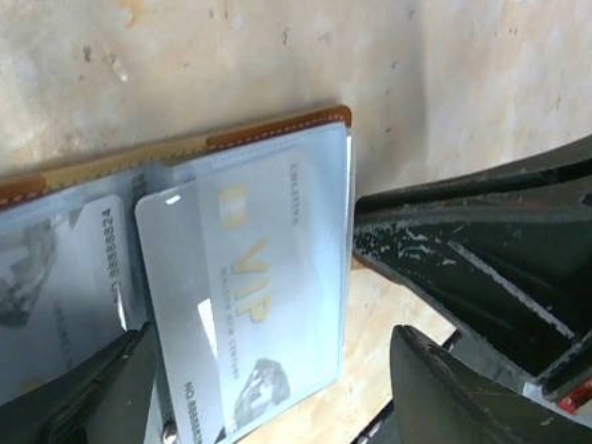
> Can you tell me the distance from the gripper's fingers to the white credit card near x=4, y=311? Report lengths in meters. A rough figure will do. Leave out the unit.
0.06
